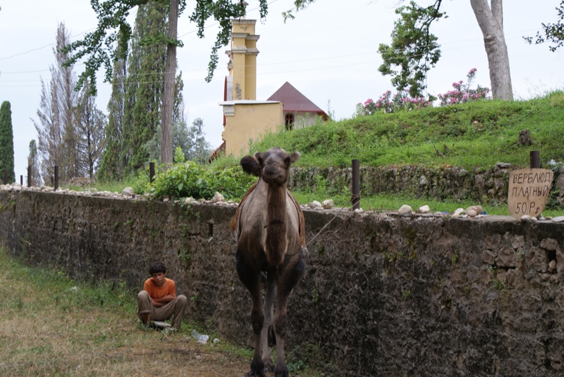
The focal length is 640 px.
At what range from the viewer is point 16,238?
701 inches

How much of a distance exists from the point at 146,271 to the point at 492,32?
38.0 feet

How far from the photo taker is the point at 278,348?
6.21 metres

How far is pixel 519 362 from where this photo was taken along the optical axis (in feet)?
17.0

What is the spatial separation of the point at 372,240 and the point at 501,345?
73.7 inches

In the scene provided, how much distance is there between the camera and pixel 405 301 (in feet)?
20.7

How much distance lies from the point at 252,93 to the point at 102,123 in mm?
23328

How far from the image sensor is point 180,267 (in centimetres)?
1040

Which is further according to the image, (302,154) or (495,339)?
(302,154)

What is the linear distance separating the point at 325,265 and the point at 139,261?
5.22 m

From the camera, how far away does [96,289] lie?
40.9 ft

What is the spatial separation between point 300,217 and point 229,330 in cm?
305

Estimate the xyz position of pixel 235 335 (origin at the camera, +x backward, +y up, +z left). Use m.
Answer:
(-8.91, -2.05, 0.65)

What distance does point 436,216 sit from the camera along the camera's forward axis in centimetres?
622

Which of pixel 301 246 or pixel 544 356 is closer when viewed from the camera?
pixel 544 356

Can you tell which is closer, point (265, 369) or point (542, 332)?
point (542, 332)

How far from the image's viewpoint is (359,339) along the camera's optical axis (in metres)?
6.80

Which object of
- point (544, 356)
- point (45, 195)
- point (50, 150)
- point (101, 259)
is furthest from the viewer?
point (50, 150)

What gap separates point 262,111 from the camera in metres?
21.1

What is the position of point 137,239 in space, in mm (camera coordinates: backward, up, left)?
(-11742, -935, 2658)

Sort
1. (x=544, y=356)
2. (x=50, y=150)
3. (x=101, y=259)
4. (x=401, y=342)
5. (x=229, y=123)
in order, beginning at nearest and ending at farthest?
(x=544, y=356) < (x=401, y=342) < (x=101, y=259) < (x=229, y=123) < (x=50, y=150)

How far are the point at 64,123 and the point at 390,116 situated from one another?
38.4 m

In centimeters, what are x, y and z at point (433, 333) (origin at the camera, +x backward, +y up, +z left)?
(-596, -135, -141)
